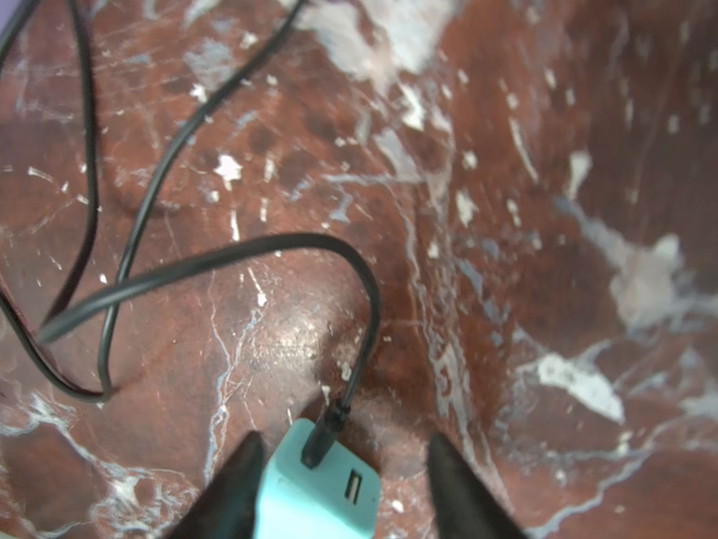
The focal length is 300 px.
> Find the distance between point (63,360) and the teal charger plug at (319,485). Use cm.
15.3
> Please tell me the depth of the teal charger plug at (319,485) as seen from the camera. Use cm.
9.8
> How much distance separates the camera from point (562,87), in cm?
8.2
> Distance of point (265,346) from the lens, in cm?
11.9
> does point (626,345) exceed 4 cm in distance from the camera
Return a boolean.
true
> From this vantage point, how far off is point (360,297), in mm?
106
